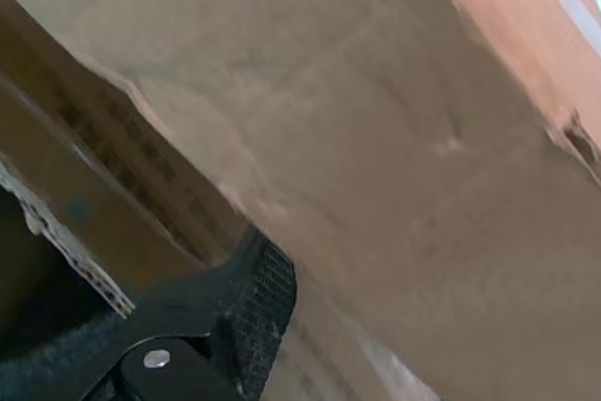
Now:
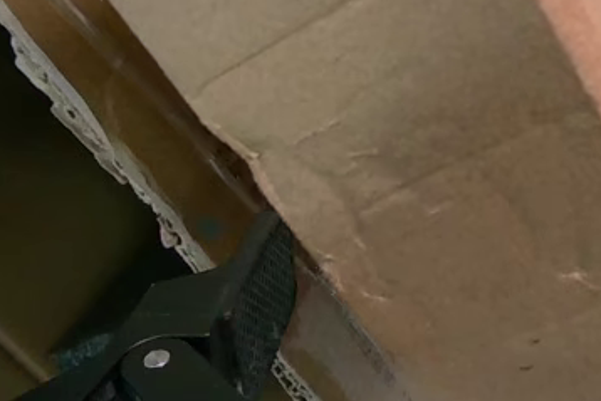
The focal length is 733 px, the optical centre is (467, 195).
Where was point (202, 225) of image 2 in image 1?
[67, 207]
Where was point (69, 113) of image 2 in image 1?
out of view
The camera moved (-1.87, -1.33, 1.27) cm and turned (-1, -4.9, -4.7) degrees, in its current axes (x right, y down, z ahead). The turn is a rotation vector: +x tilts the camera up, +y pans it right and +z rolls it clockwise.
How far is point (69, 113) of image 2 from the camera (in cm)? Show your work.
Same point in image 1: out of view, so can't triangulate
Depth by eye ≈ 15.9 cm
